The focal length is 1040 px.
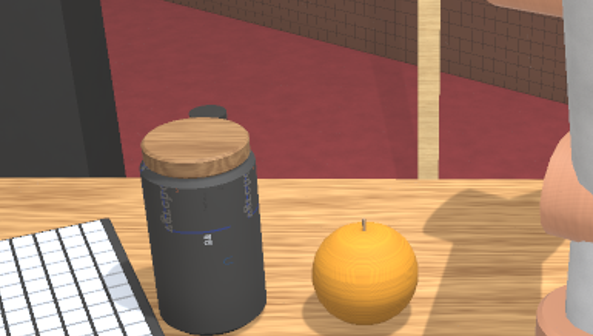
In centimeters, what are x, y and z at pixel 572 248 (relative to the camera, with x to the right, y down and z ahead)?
(19.2, 5.6, 70.7)

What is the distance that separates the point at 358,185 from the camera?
101.1 centimetres

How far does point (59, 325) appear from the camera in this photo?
796 mm

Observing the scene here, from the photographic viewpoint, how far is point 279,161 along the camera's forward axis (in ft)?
9.37

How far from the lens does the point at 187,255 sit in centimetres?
76.3

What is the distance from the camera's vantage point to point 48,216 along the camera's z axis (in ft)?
3.24

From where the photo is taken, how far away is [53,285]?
846 mm

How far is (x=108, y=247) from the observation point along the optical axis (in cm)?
89.5

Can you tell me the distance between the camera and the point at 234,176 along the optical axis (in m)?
0.75

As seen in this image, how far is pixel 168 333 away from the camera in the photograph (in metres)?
0.81
